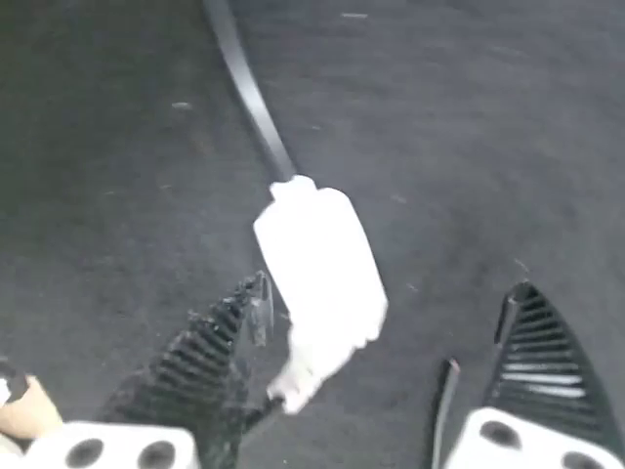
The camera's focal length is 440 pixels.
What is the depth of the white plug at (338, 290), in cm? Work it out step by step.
Real span: about 4.0 cm
Opposite edges: (281, 296), (384, 287)
Span in the image = sqrt((384 - 281)^2 + (296 - 287)^2) = 103 px
Depth = focal length * real span / span in the image = 440 * 4.0 / 103 = 17.1 cm
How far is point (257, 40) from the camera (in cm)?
13.4
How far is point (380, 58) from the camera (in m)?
0.136
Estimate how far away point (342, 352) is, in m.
0.186
